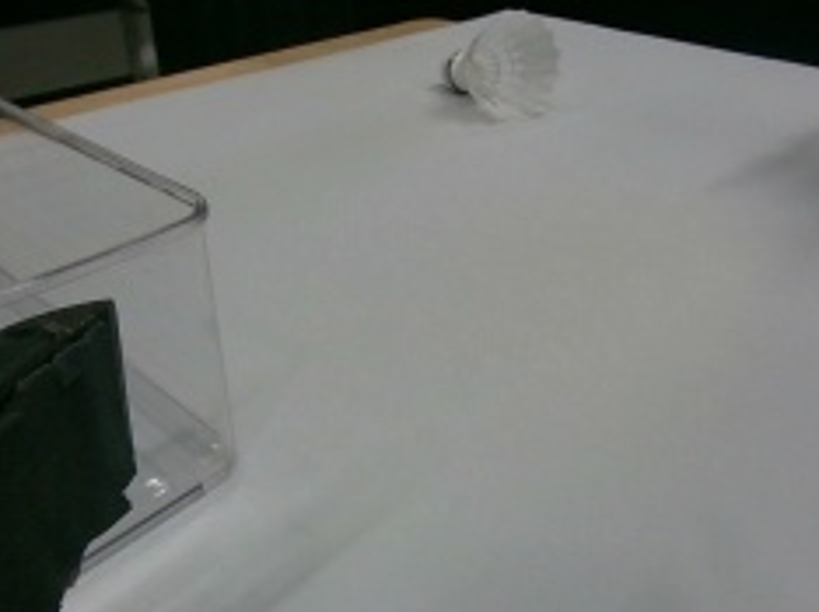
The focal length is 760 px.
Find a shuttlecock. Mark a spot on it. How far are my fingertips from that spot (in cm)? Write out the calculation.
Where the fingertips would meet: pixel (495, 355), depth ~ 11.4 cm
Shuttlecock: pixel (505, 61), depth ~ 46.4 cm
Forward = object depth - fingertip depth = 46.4 - 11.4 = 35.0 cm
Right of the fingertips ~ 3.6 cm
Down from the fingertips ~ -15.7 cm
Distance = sqrt(forward**2 + right**2 + down**2) = sqrt(35.0**2 + 3.6**2 + (-15.7)**2) = 38.5 cm
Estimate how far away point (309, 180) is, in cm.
37.4
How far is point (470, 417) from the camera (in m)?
0.23
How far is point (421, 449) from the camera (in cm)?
21.9
